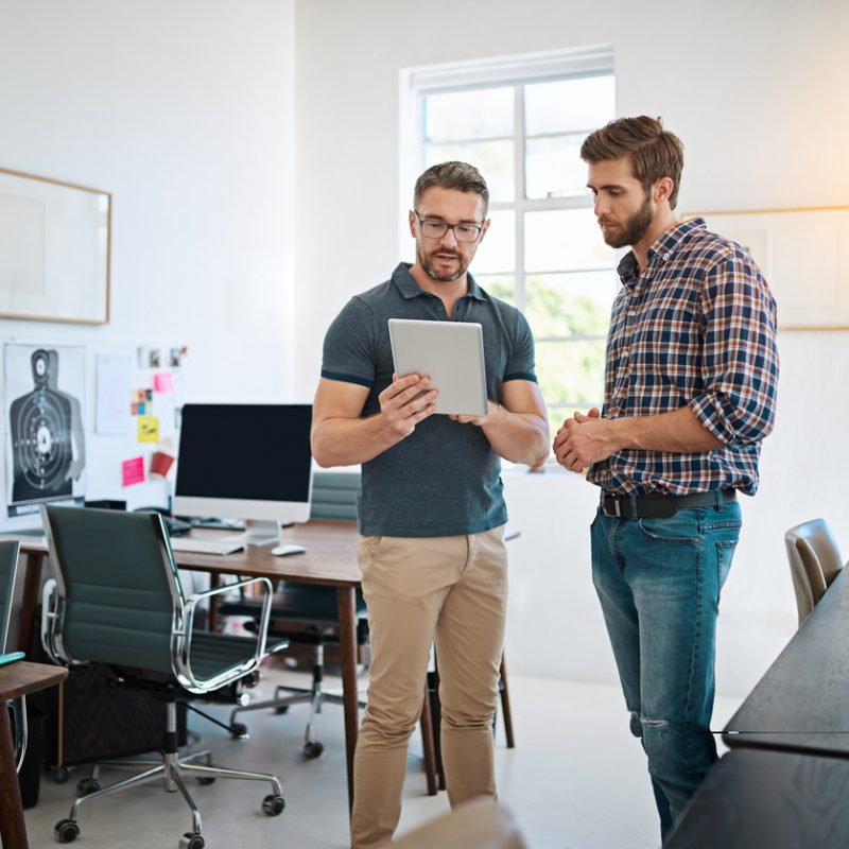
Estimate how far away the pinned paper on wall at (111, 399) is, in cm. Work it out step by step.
Edges: (114, 353), (113, 435)
True size ≈ 30.0 cm
Apparent size = √((114 - 113)² + (435 - 353)²) = 82 px
Focal length ≈ 1020 px
Distance from the camera = focal length · true size / apparent size = 1020 · 30.0 / 82 = 373.2 cm
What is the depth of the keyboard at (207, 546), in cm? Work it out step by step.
Edges: (170, 546), (244, 547)
True size ≈ 23.1 cm
Apparent size = √((244 - 170)² + (547 - 546)²) = 74 px
Distance from the camera = focal length · true size / apparent size = 1020 · 23.1 / 74 = 318.4 cm
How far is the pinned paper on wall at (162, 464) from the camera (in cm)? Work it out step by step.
Edges: (161, 450), (161, 477)
True size ≈ 10.6 cm
Apparent size = 477 - 450 = 27 px
Distance from the camera = focal length · true size / apparent size = 1020 · 10.6 / 27 = 400.4 cm
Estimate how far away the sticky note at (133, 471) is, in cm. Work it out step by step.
Edges: (132, 457), (132, 486)
True size ≈ 10.7 cm
Apparent size = 486 - 457 = 29 px
Distance from the camera = focal length · true size / apparent size = 1020 · 10.7 / 29 = 376.3 cm
